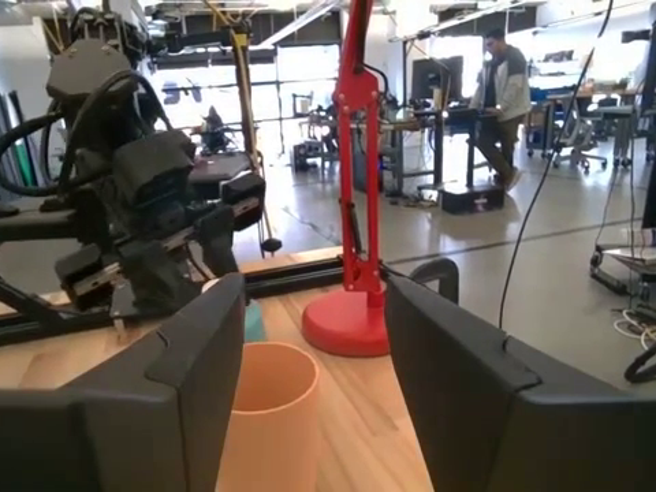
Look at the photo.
1. How far from the camera would you say the spot at pixel (x=648, y=305) is in metres? Digits only.
2.31
2. Camera-to-spot at pixel (x=6, y=73) range in metres? Digits only.
4.67
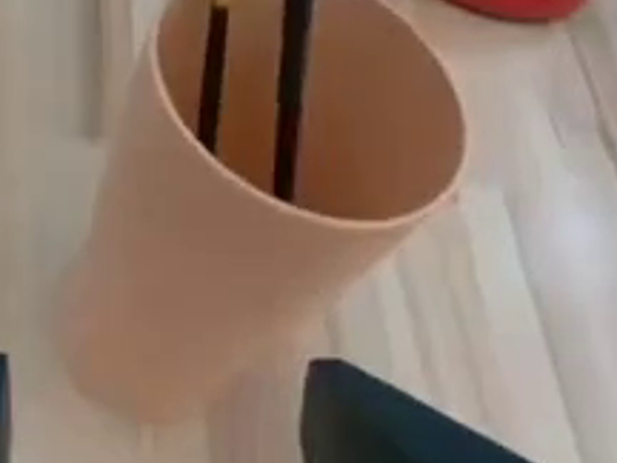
3. How far from the camera would you say the spot at pixel (x=527, y=187) is in metres? Digits only.
0.43
4. Camera-to-spot at pixel (x=89, y=321) range in metres? Digits only.
0.27
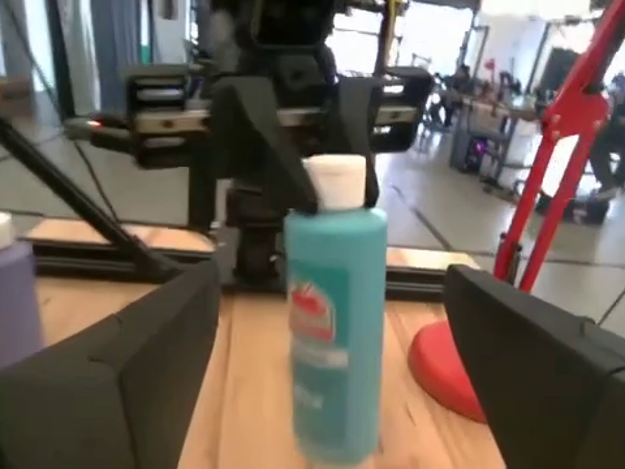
5. How far from the camera would you say the spot at pixel (x=328, y=305) is in metres? Digits only.
0.19
6. Camera-to-spot at pixel (x=259, y=383) range in metres? Digits only.
0.43
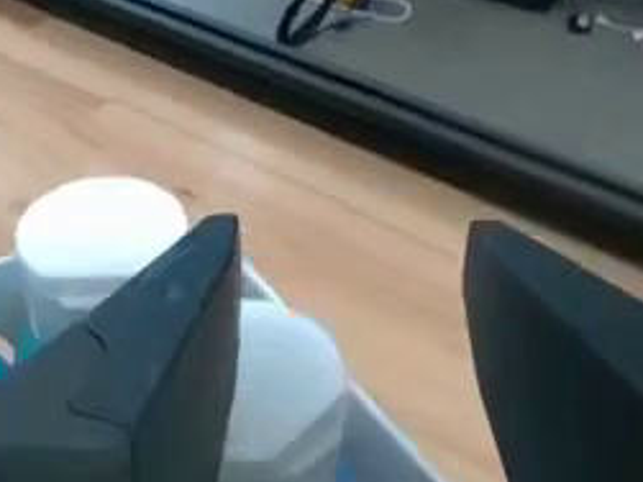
7. How far from the camera would you say the spot at pixel (x=101, y=157) is in metres? Digits only.
0.31
8. Camera-to-spot at pixel (x=139, y=116) range in metres? Digits only.
0.34
